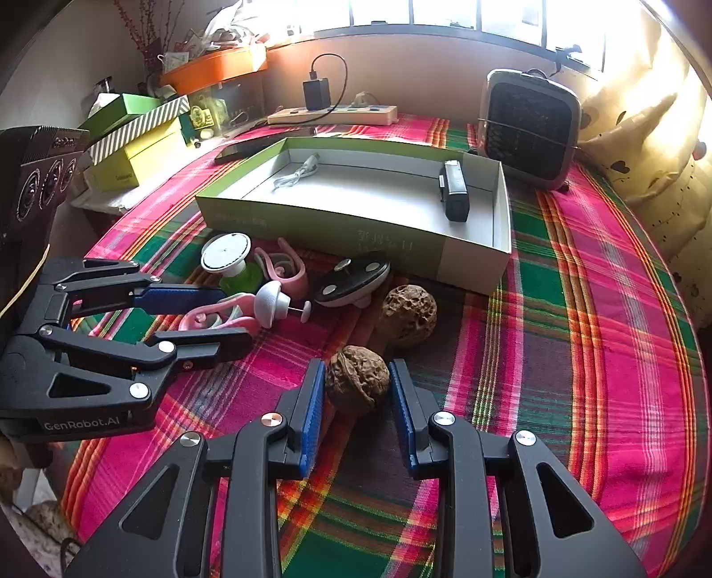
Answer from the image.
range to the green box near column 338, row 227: 16.1 cm
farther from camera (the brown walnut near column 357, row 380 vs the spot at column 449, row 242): The spot at column 449, row 242
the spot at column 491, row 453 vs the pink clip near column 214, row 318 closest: The spot at column 491, row 453
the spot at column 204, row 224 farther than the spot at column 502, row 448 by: 16.8 cm
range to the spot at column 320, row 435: 11.2 cm
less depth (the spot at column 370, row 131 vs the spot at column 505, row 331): The spot at column 505, row 331
